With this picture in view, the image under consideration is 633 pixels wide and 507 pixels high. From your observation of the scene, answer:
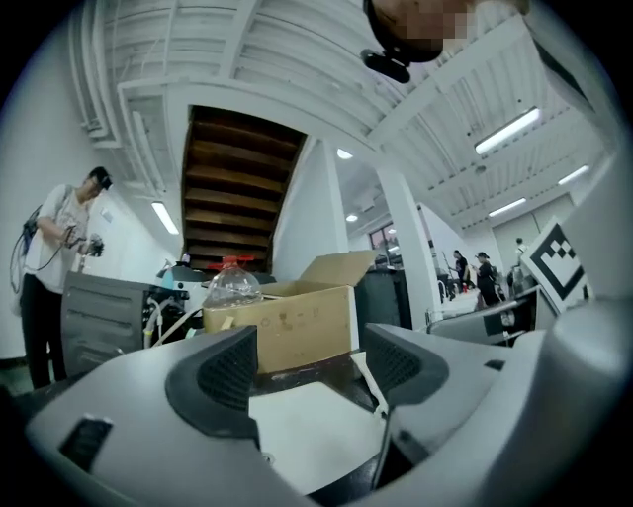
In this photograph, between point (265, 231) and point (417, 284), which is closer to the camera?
point (417, 284)

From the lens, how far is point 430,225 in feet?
17.708

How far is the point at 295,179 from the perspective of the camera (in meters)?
1.991

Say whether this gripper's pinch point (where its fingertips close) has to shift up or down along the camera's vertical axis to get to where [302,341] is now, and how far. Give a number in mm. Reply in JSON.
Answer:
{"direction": "down", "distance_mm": 253}

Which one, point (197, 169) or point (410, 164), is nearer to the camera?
point (197, 169)

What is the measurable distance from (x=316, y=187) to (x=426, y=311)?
1.421 meters

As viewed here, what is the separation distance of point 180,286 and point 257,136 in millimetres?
1589

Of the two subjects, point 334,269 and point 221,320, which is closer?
point 221,320

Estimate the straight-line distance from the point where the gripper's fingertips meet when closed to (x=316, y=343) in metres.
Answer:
0.480

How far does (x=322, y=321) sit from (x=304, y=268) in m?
0.923

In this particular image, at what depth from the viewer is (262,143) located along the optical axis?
1344 millimetres

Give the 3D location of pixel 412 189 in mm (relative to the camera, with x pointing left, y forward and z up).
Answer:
(-1714, 2220, 1129)

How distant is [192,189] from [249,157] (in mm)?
793

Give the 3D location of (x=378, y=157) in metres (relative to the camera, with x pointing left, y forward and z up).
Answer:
(-0.780, 1.573, 1.187)

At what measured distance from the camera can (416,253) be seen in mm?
1280

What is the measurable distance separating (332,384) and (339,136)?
188.5cm

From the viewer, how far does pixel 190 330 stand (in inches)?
11.60

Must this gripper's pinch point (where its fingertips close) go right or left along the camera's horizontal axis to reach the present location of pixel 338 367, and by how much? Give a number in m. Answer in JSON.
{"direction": "right", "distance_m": 0.071}

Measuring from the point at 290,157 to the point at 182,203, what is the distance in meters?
1.384

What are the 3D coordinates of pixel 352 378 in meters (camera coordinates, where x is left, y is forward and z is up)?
(-0.108, 0.349, -0.360)

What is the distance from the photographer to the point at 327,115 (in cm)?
114.6

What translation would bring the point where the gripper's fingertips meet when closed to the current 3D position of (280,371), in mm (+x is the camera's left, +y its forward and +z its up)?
(124, 305, -340)

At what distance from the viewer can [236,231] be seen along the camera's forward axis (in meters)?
1.988

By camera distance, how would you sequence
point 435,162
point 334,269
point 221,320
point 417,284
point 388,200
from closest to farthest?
point 221,320 < point 334,269 < point 417,284 < point 388,200 < point 435,162

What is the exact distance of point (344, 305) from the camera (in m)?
0.584

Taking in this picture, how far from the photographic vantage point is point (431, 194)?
254.2 cm

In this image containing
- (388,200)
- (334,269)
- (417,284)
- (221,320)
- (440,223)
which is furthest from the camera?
(440,223)
